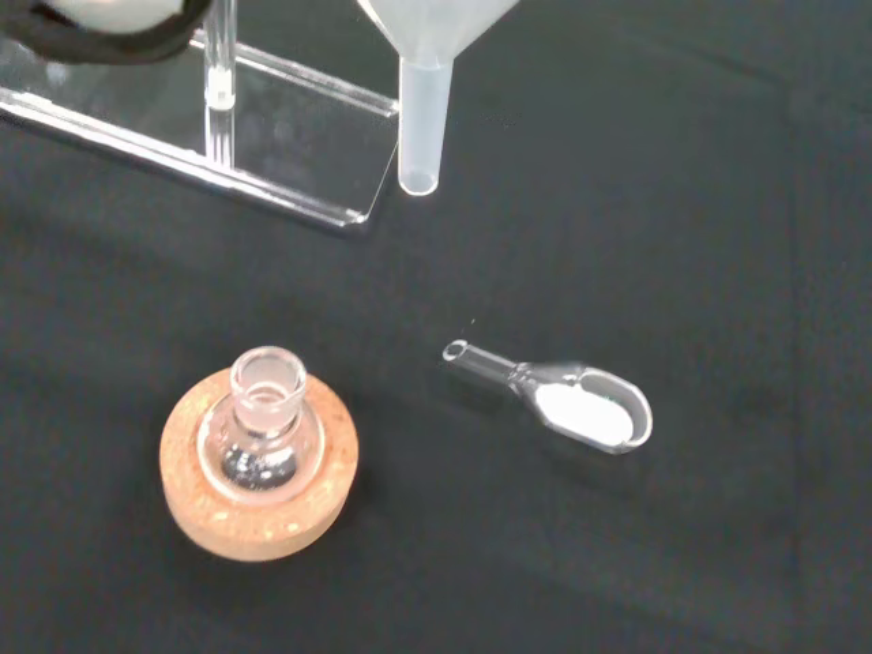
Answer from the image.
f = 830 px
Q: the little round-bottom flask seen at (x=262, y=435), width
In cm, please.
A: 4.8 centimeters
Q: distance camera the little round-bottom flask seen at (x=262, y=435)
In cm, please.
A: 30.9 centimeters
